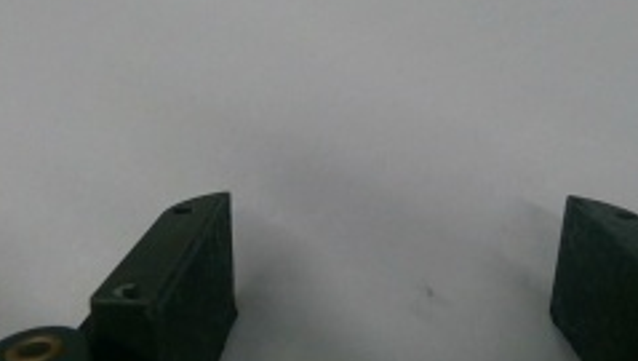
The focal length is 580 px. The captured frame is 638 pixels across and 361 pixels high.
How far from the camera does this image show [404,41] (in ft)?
0.470

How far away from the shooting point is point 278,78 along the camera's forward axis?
0.137 m

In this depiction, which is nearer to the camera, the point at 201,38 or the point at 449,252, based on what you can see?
the point at 449,252

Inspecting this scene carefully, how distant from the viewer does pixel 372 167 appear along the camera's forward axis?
0.123 m

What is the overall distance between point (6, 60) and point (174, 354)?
0.107 metres

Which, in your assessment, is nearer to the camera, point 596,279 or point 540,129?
point 596,279

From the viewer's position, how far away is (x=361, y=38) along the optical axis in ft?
0.472

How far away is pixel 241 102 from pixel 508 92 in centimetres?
6.2

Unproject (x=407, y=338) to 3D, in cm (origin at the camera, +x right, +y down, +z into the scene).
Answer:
(1.6, 2.8, 10.3)

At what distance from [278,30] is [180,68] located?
1.03 inches

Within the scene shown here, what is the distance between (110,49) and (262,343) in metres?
0.083

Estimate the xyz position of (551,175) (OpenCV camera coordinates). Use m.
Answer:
(0.049, -0.001, 0.121)

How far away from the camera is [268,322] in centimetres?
10.5

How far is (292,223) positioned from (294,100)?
0.032m

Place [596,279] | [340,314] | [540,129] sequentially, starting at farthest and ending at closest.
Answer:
[540,129], [340,314], [596,279]

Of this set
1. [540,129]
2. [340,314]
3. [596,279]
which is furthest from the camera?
[540,129]

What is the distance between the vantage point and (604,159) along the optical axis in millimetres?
123

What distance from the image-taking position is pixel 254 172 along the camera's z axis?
0.123 meters

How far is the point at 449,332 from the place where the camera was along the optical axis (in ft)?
0.339

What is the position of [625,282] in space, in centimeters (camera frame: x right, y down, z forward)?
(3.9, 1.3, 7.1)

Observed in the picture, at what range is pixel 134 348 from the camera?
62 mm

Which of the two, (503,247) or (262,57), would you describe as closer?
(503,247)
